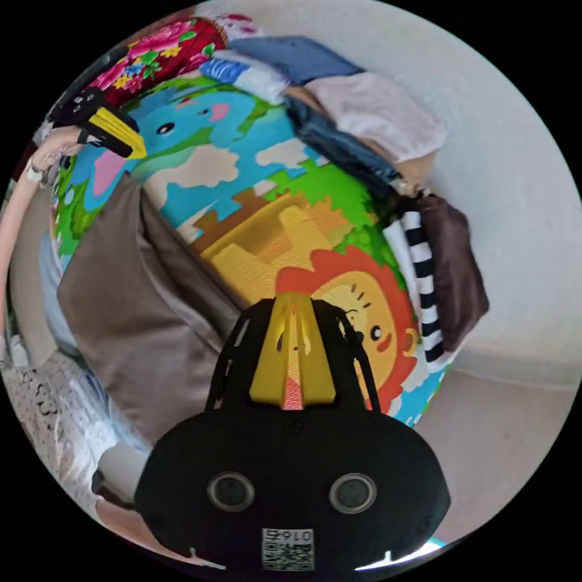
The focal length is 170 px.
Tell me the distance between the camera and pixel (359, 329). Tell me briefly.
=> Approximately 36.6 cm.
